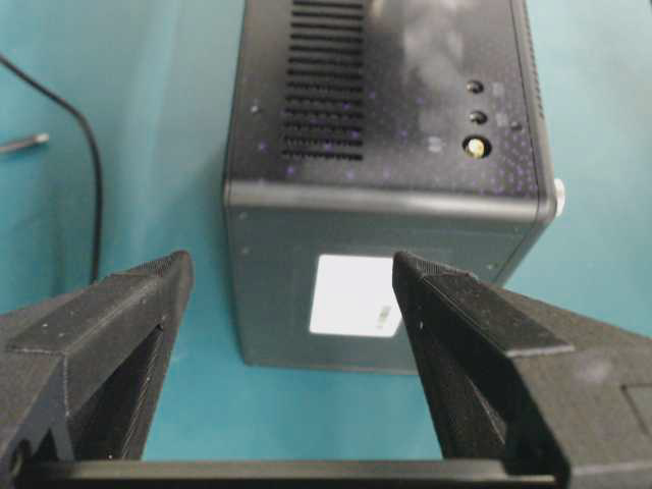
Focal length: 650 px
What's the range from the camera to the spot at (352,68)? Relative to the camera, the spot at (352,68) sits at a depth of 25.2 centimetres.
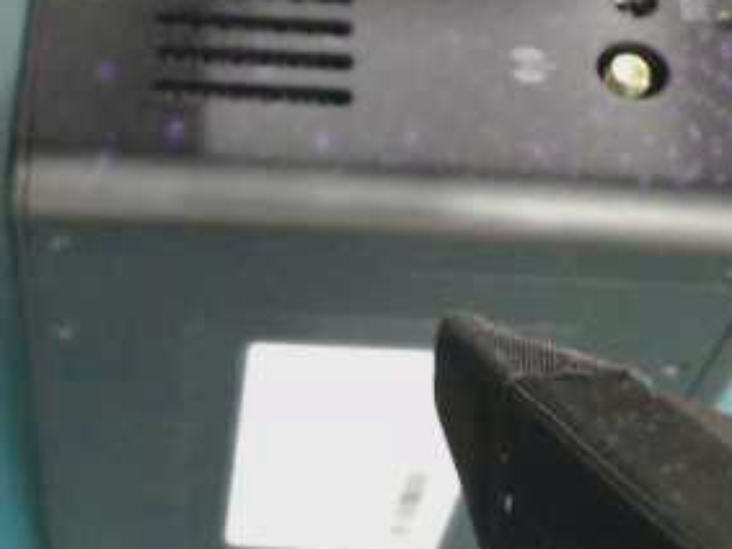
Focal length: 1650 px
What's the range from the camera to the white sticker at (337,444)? Relative to the camera, the white sticker at (337,444) sits at a depth of 29.6 centimetres.
